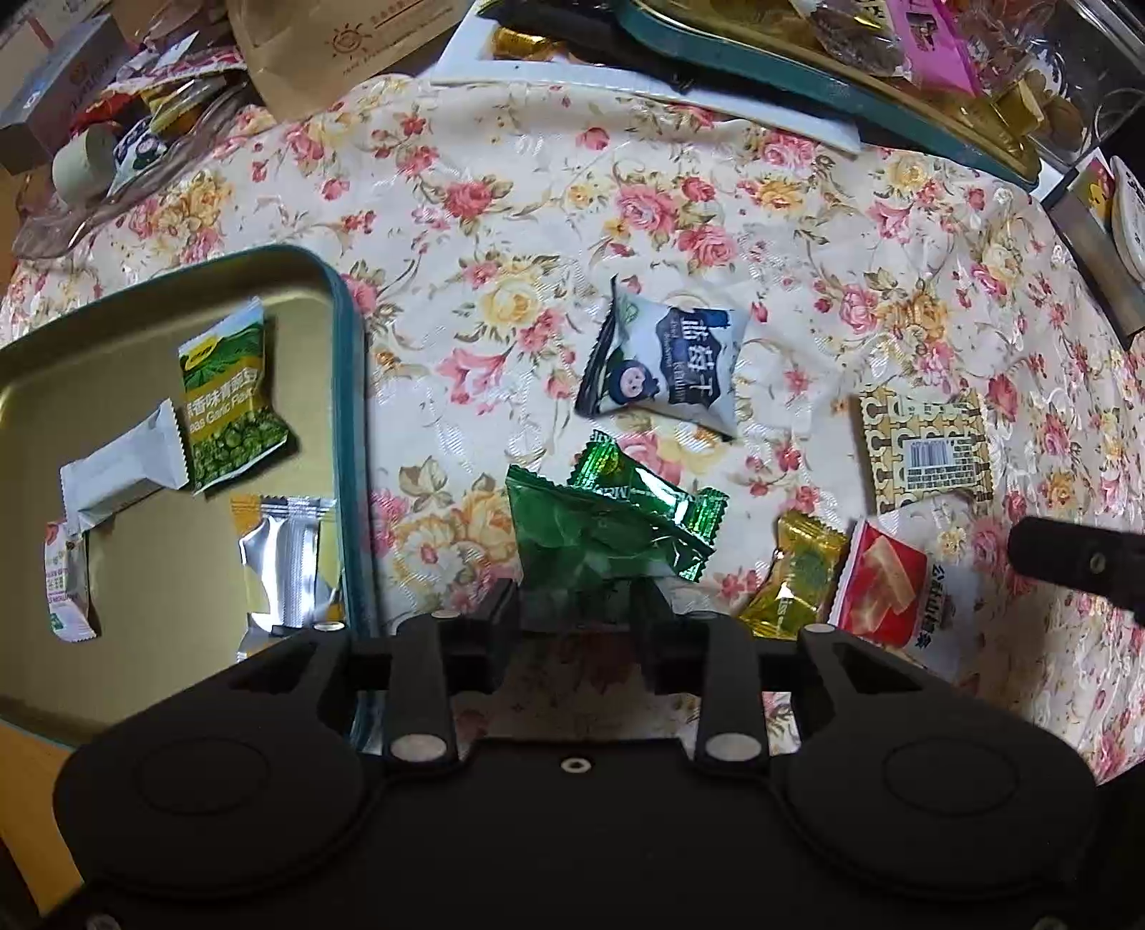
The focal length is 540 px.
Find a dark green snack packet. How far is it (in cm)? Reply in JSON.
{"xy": [610, 473], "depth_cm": 18.6}
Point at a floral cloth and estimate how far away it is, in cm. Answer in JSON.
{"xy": [479, 221], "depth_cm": 21.0}
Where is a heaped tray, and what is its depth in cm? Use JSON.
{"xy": [152, 544], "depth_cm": 17.7}
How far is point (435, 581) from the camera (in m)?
0.18
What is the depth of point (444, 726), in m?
0.07
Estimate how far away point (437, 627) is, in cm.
9.5
